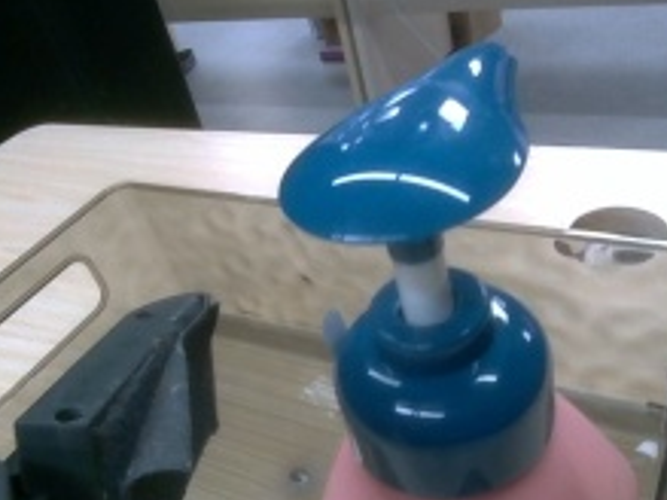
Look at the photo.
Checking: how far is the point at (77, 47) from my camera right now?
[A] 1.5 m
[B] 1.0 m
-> A
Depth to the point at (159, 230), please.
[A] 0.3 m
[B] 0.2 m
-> A
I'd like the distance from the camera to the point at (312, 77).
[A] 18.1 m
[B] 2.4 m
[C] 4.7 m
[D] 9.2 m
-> B
